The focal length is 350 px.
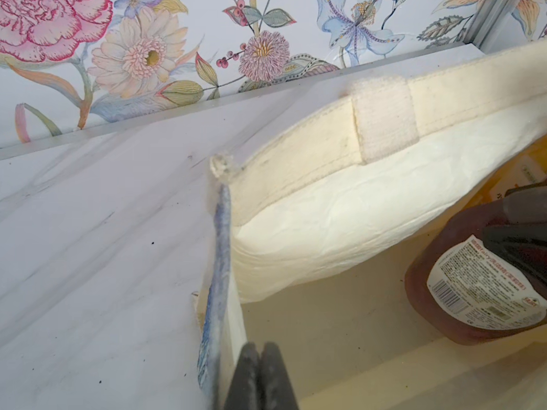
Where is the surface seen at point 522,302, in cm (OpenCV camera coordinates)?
(16.5, 5.9, 24.8)

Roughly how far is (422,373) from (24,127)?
541mm

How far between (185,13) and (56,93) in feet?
0.637

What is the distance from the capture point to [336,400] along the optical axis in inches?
13.18

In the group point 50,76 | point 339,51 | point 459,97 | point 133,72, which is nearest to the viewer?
point 459,97

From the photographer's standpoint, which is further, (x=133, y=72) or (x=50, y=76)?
(x=133, y=72)

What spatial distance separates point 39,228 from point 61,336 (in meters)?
0.121

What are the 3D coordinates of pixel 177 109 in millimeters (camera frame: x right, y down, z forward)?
(-147, -137, 521)

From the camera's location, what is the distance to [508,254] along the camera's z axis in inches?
9.03

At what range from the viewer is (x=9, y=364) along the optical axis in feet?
1.073

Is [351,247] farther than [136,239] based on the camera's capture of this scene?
No

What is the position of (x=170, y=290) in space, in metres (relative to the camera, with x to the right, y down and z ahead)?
(-0.108, 0.081, 0.377)

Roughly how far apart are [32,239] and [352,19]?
542 mm

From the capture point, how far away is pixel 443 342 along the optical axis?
37.2 cm

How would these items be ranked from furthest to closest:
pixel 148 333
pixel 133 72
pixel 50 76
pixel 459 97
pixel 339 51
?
pixel 339 51 > pixel 133 72 > pixel 50 76 > pixel 148 333 > pixel 459 97

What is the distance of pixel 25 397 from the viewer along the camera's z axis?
317mm

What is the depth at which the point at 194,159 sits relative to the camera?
0.461 metres

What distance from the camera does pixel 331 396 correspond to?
336 millimetres

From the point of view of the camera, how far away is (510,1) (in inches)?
25.00

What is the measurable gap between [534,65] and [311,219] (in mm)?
157

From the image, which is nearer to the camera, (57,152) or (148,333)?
(148,333)

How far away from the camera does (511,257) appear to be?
0.231m

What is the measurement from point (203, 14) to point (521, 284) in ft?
1.419
